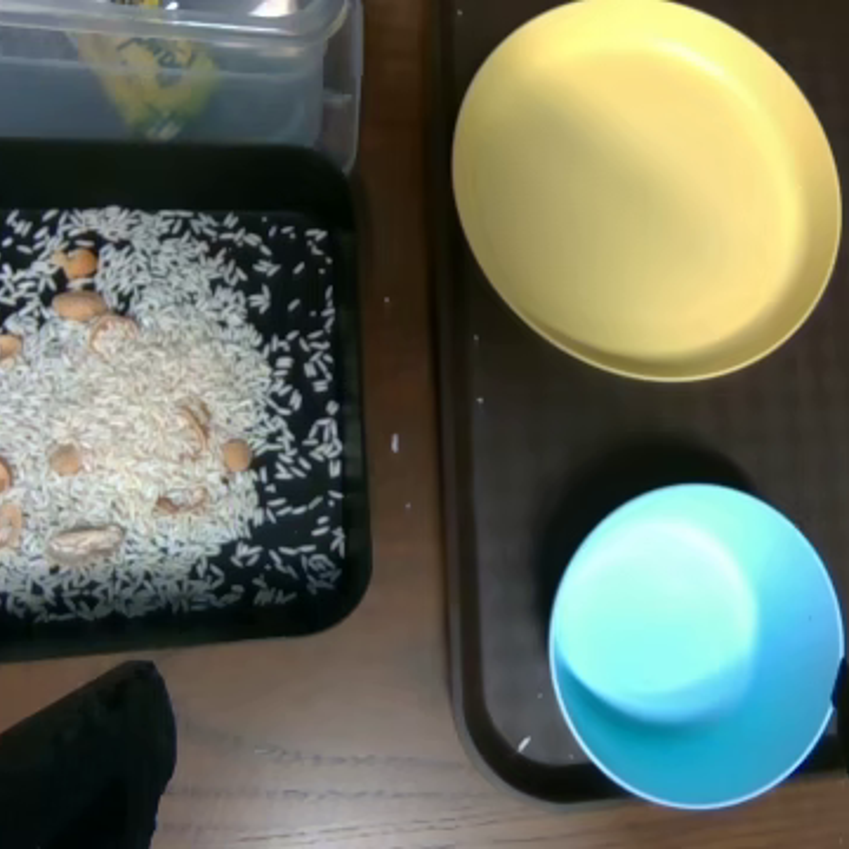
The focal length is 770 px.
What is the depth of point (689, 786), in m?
0.288
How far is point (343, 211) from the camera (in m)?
0.319
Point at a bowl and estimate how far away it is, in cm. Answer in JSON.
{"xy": [694, 616], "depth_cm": 32.7}
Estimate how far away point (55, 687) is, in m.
0.285
